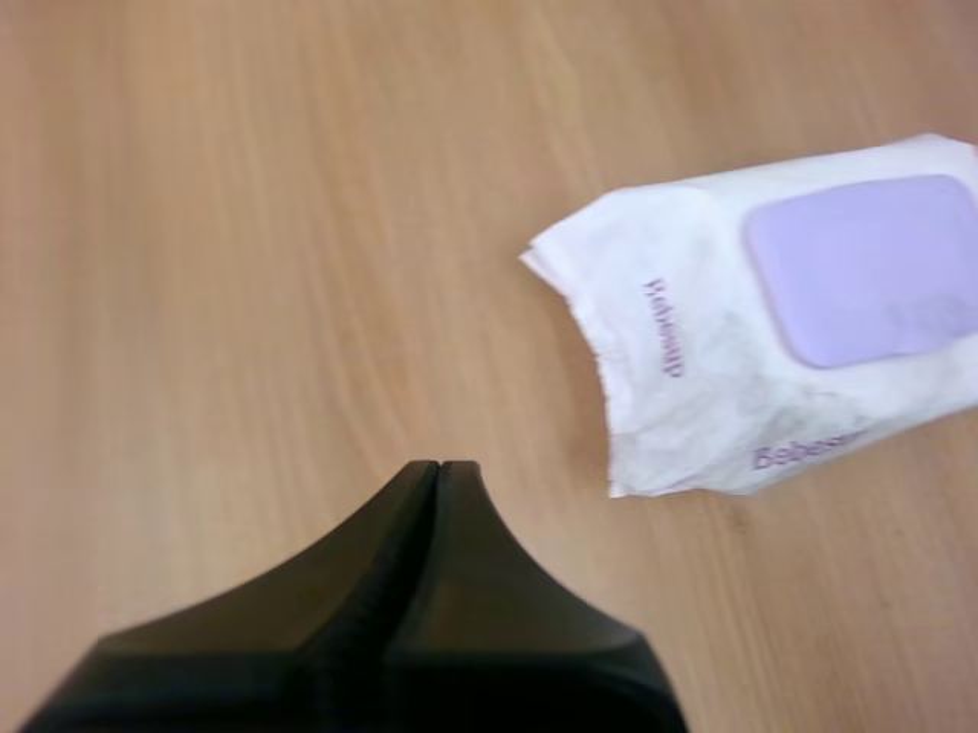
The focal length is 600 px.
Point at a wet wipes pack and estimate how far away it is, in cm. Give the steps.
Pixel: (688, 367)
Endpoints: (743, 170), (798, 472)
Size in the image = sqrt((798 - 743)^2 + (472 - 170)^2) = 307 px
Physical size: about 12.1 cm
Distance = focal length * physical size / size in the image = 600 * 12.1 / 307 = 23.6 cm
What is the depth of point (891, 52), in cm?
35.1
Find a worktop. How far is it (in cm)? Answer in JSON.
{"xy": [231, 228], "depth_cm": 26.4}
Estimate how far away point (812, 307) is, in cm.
21.4
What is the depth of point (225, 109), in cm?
27.6
